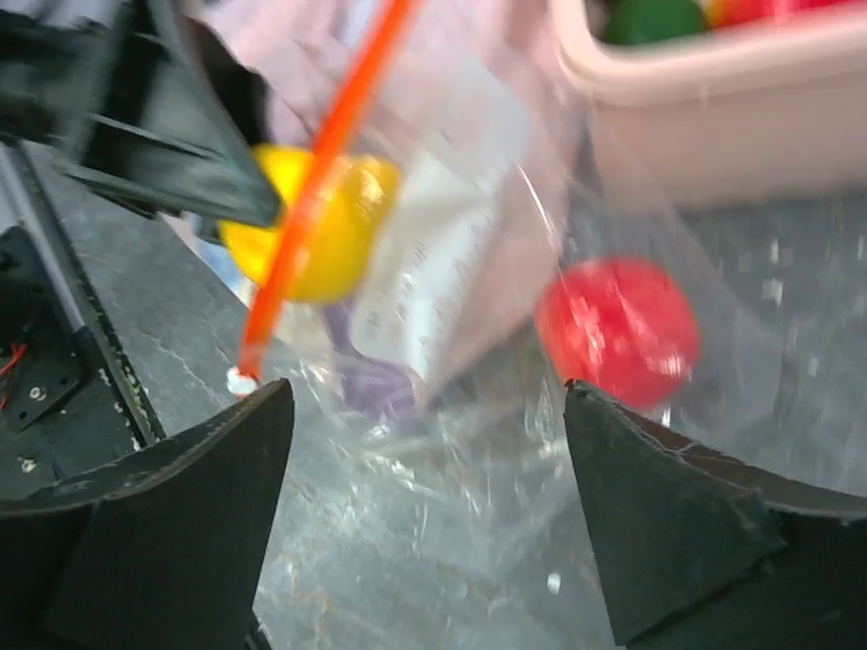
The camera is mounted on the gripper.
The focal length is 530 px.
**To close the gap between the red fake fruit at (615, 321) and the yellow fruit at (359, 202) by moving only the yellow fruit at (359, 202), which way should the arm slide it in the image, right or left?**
Right

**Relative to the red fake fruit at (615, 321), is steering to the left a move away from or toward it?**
Away from

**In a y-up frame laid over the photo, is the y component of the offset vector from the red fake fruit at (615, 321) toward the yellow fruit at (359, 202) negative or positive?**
Positive

